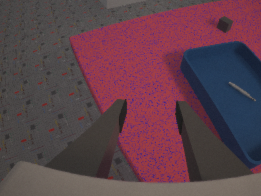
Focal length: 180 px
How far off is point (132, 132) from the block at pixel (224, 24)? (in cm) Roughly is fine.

approximately 31 cm

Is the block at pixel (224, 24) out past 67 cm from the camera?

no

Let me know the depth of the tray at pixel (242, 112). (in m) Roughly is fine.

approximately 0.23 m

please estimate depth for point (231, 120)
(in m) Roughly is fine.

approximately 0.23 m

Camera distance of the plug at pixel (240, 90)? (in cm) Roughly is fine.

approximately 25 cm

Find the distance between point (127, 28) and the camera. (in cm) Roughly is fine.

approximately 35 cm

